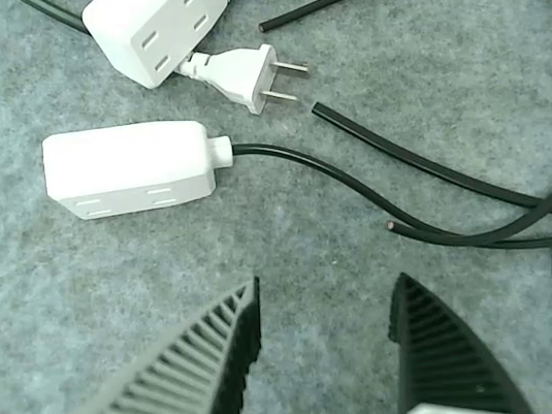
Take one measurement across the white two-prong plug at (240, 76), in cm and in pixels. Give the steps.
Real size ≈ 2.1 cm
Edges: (229, 98), (256, 49)
Size in the image = √((256 - 229)² + (98 - 49)²) = 56 px
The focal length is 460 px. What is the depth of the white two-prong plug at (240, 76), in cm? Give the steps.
Depth = focal length × real size / size in the image = 460 × 2.1 / 56 = 17.2 cm
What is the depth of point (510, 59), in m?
0.20
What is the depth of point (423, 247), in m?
0.17
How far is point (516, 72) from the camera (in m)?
0.19
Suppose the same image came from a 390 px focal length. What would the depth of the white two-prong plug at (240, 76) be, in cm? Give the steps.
Depth = focal length × real size / size in the image = 390 × 2.1 / 56 = 14.6 cm
